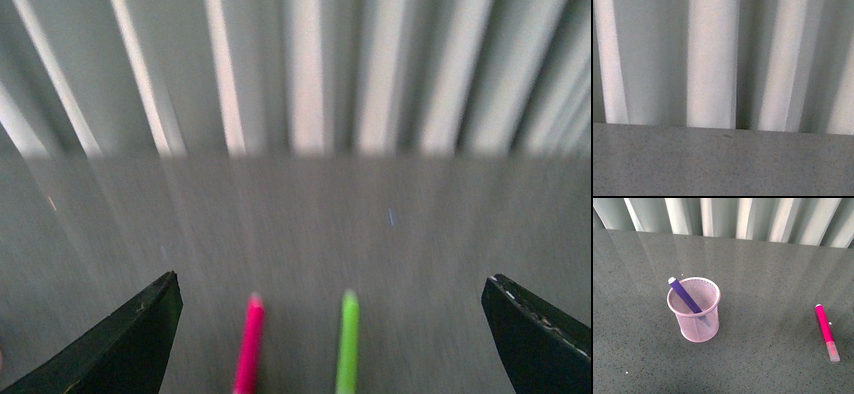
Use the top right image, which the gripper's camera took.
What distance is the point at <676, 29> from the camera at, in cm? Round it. 63 cm
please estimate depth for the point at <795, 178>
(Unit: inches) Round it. 22 in
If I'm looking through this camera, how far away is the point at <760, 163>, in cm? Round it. 59 cm
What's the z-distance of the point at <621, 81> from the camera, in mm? 630 mm
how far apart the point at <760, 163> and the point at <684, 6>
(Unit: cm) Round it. 27 cm
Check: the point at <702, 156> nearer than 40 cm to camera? nope
